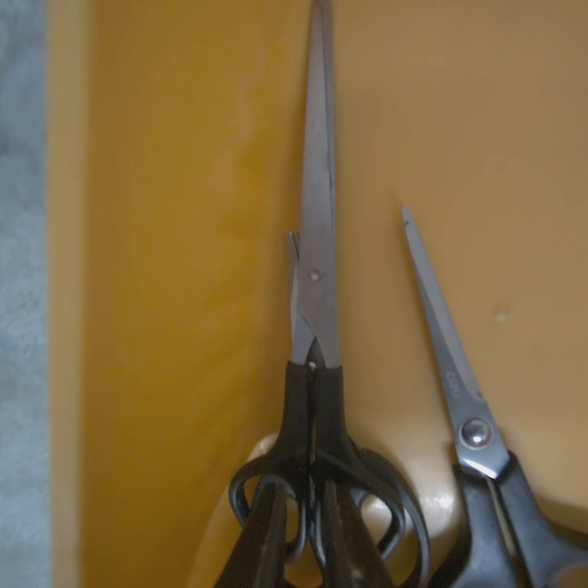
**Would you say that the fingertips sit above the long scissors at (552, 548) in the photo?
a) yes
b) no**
a

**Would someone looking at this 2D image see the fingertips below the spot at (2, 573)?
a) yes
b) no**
b

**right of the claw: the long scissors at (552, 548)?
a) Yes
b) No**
a

